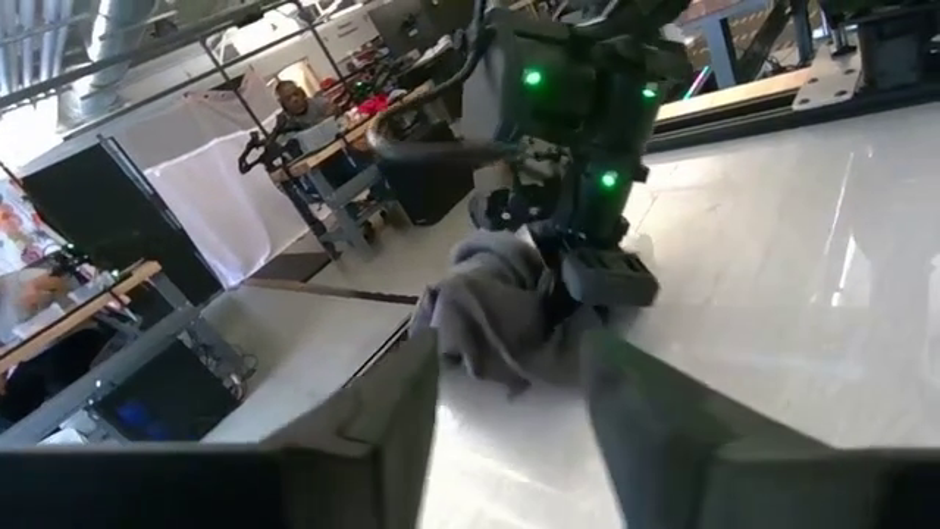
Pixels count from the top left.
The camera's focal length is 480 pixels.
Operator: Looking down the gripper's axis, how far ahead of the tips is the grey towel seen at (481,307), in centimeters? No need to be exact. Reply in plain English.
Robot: The fingertips would draw even with the grey towel seen at (481,307) after a forward move of 20 centimeters.
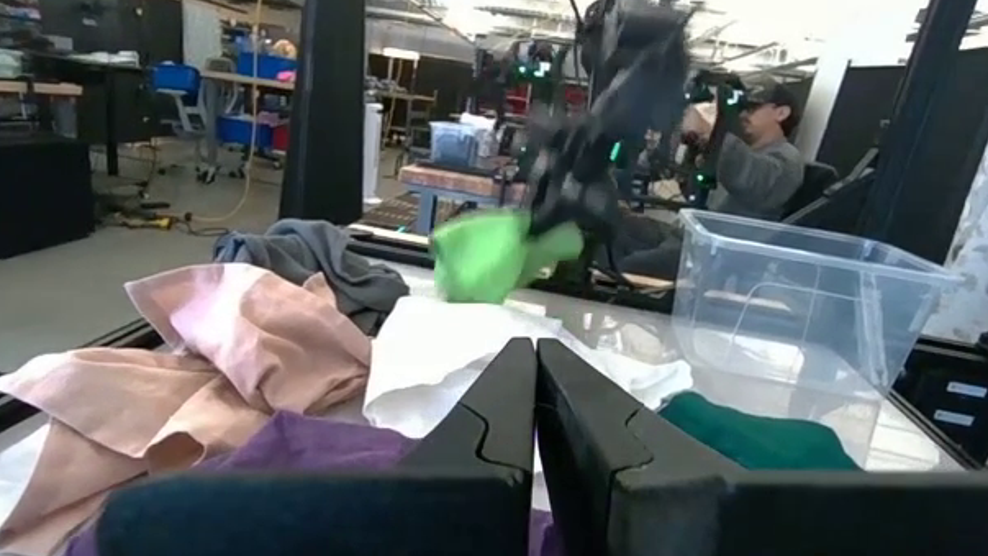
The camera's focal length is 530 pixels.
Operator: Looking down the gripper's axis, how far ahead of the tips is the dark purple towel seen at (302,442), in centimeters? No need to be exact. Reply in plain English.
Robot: The fingertips would draw even with the dark purple towel seen at (302,442) after a forward move of 15 centimeters.
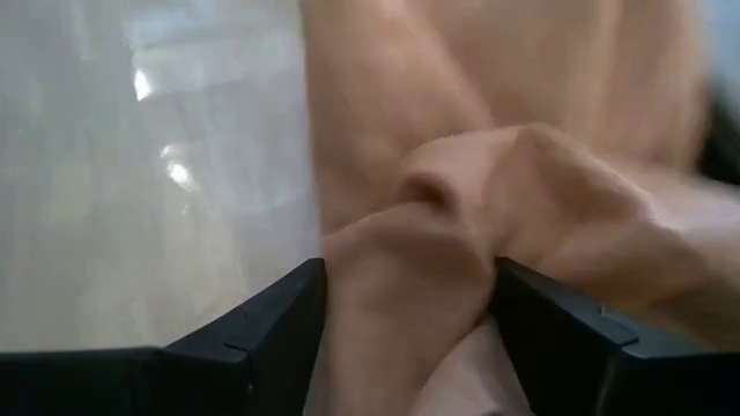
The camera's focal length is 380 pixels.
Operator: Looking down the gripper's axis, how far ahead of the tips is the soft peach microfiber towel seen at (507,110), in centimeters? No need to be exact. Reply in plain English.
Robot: The fingertips would draw even with the soft peach microfiber towel seen at (507,110) after a forward move of 4 centimeters.
